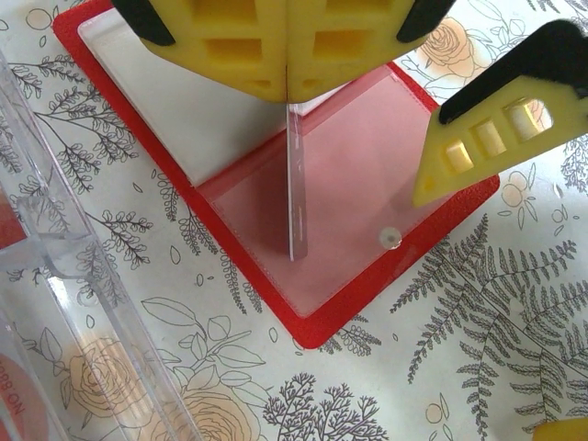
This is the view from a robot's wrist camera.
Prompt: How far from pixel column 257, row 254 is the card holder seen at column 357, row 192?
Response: 4.9 cm

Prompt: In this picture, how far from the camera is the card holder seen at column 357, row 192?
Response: 14.9 cm

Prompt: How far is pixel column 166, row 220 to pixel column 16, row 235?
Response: 5.2 cm

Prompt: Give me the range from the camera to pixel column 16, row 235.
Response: 12.7 cm

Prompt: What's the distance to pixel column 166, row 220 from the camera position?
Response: 13.6 cm

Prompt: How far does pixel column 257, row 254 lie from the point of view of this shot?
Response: 13.8 cm

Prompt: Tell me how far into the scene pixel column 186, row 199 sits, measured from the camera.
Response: 13.7 cm

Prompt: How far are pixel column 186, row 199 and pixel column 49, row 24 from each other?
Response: 8.8 cm

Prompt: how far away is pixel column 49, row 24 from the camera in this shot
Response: 13.9 cm

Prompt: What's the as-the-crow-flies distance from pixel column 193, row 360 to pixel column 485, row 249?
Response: 12.9 cm

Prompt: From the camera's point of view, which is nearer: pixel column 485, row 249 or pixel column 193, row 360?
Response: Pixel column 193, row 360

